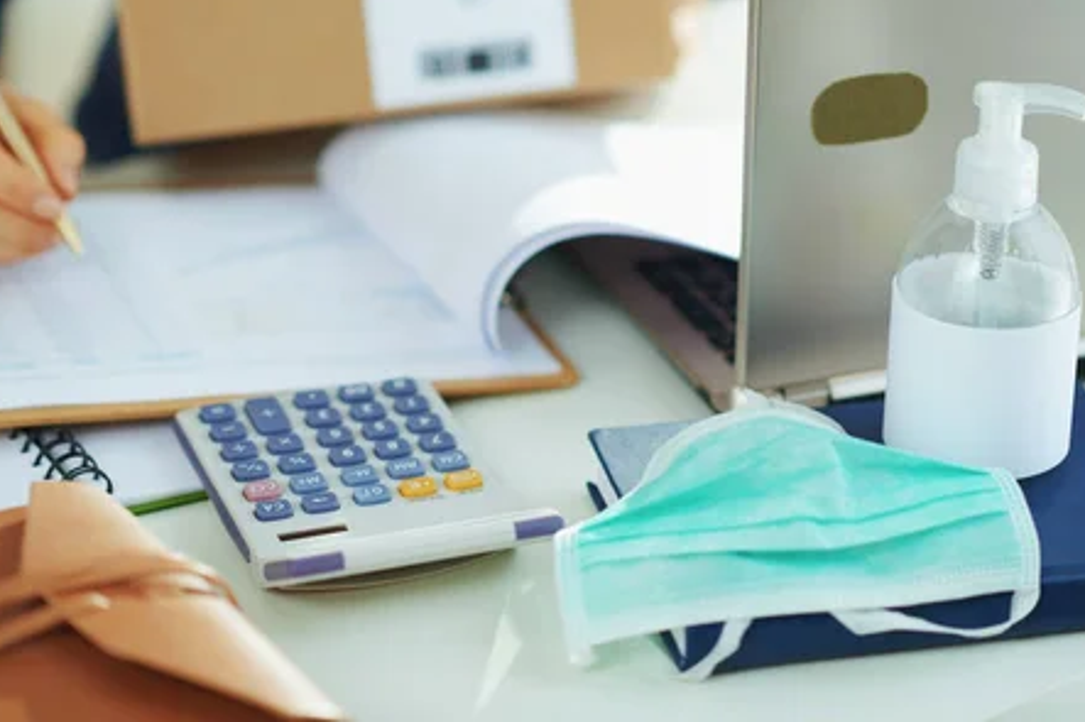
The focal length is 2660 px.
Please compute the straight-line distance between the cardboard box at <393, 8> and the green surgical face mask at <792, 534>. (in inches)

17.2 in.

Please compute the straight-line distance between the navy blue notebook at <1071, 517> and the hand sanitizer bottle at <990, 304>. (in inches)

3.3 in.

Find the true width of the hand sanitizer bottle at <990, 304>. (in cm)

6.8 cm.

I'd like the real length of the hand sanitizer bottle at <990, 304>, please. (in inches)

5.5 in.

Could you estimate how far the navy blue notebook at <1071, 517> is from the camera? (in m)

0.962 m.

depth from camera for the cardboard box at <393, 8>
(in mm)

1273 mm.

